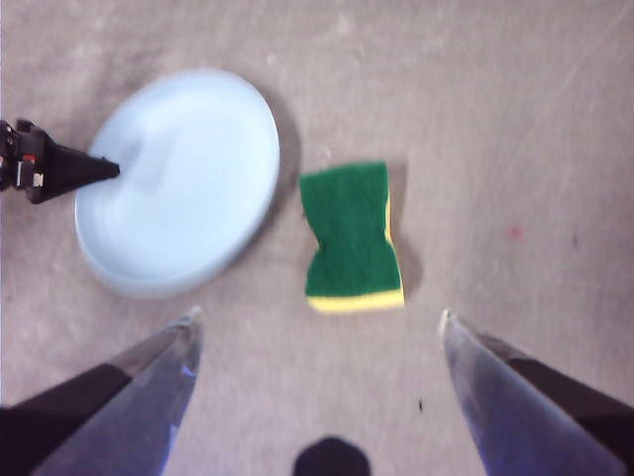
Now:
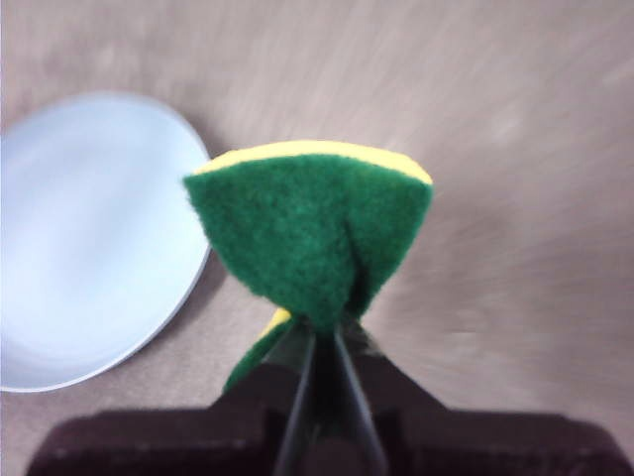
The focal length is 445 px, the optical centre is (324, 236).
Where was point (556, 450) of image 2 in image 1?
on the gripper
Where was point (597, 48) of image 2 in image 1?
out of view
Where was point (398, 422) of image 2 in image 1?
on the gripper
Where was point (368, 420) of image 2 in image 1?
on the gripper
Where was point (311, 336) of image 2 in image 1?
on the gripper
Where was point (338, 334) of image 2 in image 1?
on the gripper
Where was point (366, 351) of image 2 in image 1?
on the gripper
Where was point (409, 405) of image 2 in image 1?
on the gripper
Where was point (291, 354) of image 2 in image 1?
on the gripper
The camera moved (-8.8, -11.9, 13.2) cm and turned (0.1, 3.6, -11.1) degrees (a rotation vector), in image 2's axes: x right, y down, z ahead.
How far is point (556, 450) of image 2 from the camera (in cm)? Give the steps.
Match in image 1: it moves with the camera, so can't triangulate
Depth ≈ 5.3 cm
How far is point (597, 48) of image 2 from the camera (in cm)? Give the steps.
Match in image 1: out of view, so can't triangulate
Depth ≈ 29.6 cm
